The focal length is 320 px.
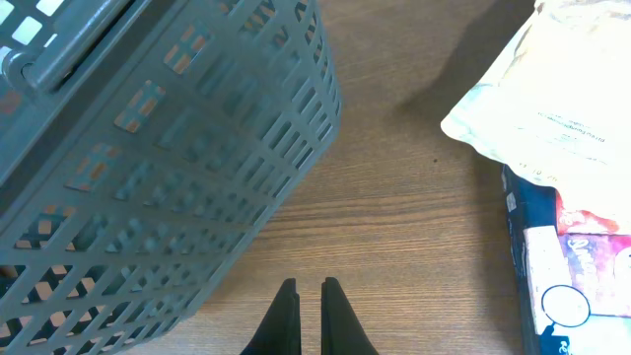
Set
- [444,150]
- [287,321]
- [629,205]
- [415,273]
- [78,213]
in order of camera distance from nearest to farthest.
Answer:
[287,321] → [78,213] → [629,205] → [415,273] → [444,150]

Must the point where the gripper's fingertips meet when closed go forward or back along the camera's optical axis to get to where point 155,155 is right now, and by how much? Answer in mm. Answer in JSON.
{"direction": "forward", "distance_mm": 58}

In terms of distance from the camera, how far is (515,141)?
0.786 ft

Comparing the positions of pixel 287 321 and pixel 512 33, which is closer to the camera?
pixel 287 321

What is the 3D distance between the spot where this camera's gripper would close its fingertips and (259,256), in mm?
282

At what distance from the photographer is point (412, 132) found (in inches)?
13.61

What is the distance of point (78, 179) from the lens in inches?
5.04

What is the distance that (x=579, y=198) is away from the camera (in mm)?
221

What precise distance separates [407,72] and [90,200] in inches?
13.18

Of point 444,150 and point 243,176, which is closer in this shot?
point 243,176

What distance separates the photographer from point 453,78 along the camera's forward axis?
348mm

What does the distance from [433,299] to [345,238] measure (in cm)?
10.1

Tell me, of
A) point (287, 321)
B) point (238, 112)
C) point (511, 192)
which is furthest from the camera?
point (511, 192)

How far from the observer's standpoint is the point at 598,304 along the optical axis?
0.21m

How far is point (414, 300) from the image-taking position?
0.30 meters

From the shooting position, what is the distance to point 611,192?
0.22 metres

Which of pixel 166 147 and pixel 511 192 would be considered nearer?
pixel 166 147

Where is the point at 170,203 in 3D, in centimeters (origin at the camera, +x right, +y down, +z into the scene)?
(-8.3, 1.6, 18.6)

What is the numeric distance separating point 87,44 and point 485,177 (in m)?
0.32

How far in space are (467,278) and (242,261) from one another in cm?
23.7

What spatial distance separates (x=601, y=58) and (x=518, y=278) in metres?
0.18

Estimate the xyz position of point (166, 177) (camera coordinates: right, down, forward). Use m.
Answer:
(-0.078, 0.000, 0.169)

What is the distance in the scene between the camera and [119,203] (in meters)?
0.15

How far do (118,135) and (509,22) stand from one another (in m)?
0.39

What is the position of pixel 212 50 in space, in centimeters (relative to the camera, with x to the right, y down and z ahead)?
(-4.5, -5.6, 14.2)

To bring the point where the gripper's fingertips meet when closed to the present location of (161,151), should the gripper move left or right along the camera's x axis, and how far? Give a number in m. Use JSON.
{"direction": "left", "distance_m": 0.073}

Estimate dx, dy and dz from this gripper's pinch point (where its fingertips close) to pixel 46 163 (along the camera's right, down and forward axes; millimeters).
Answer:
(-95, -40, 19)
